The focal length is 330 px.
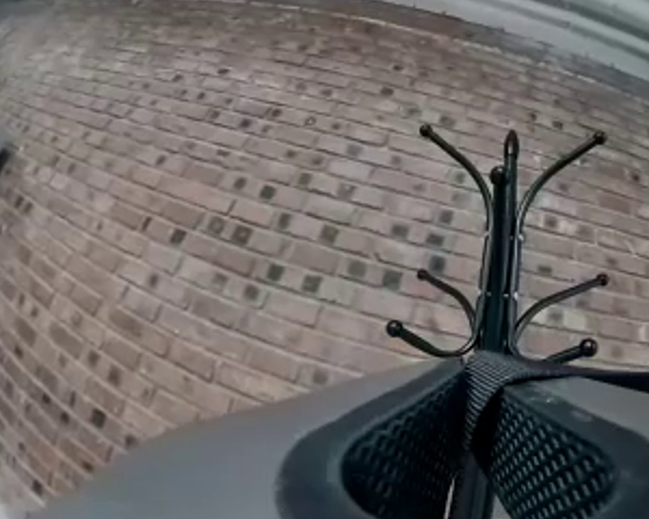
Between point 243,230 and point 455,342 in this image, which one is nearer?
point 455,342

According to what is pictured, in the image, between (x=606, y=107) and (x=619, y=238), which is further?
(x=606, y=107)

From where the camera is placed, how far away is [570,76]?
2.587 feet

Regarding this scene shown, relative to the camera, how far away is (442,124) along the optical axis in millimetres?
807

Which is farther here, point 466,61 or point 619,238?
point 466,61

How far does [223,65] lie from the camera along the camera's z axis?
103.0 centimetres

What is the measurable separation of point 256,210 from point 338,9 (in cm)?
86.0

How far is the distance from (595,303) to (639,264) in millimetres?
187

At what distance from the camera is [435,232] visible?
0.715 m

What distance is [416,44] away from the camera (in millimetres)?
933

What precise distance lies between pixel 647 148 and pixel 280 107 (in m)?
1.182

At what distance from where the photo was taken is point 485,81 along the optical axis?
835mm

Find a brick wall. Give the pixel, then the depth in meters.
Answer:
[208,215], 0.845 meters

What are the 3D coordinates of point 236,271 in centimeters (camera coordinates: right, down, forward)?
(-19.6, 2.8, 78.2)

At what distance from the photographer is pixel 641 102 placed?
700mm

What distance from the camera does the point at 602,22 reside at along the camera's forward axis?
65.6 centimetres

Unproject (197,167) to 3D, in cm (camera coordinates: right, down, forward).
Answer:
(-34.6, -23.1, 89.8)

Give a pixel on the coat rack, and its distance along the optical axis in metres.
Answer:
(509, 236), 0.392 metres

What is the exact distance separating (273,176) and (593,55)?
127.0 cm
